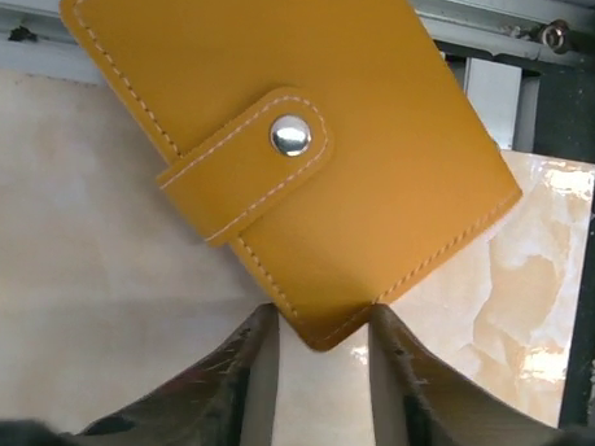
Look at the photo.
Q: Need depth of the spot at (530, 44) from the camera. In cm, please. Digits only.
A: 22.2
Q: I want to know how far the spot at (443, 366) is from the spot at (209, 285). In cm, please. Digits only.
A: 7.7
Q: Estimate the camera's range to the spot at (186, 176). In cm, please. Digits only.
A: 12.4
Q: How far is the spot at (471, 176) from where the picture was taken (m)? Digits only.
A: 0.139
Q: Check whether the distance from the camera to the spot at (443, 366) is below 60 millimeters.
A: no
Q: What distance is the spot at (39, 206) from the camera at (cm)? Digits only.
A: 14.5
